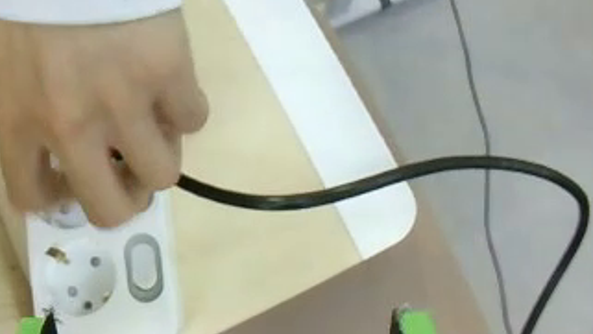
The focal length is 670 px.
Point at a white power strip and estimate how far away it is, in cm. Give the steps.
Position in the image: (106, 285)
Endpoints: (32, 286), (174, 270)
Size in pixels = sqrt((174 - 32)^2 + (286 - 270)^2) = 143 px
Physical size: about 7.0 cm
Distance = focal length * physical size / size in pixels = 670 * 7.0 / 143 = 32.8 cm
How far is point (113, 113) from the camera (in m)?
0.244
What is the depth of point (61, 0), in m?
0.225
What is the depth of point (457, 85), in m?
1.324
